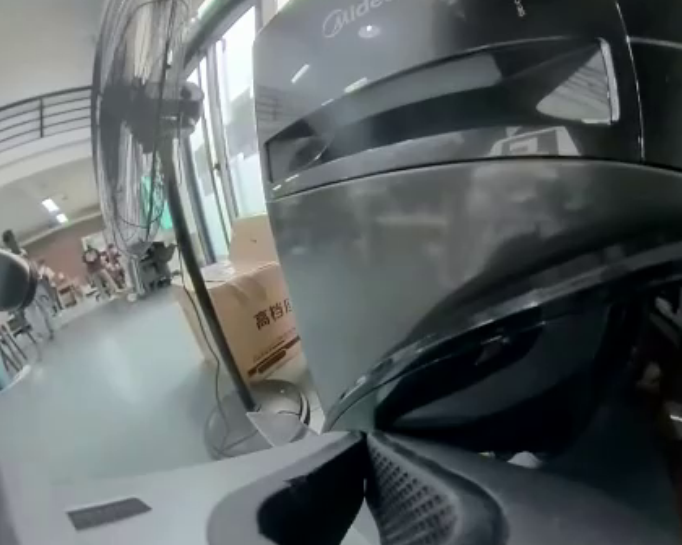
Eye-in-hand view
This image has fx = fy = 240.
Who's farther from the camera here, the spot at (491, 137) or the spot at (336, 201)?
The spot at (336, 201) is more distant.

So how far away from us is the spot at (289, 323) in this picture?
I'd estimate 1273 millimeters.

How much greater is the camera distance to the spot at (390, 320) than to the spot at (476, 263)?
The spot at (390, 320) is farther by 40 millimeters.

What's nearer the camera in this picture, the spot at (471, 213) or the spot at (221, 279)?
I'd say the spot at (471, 213).

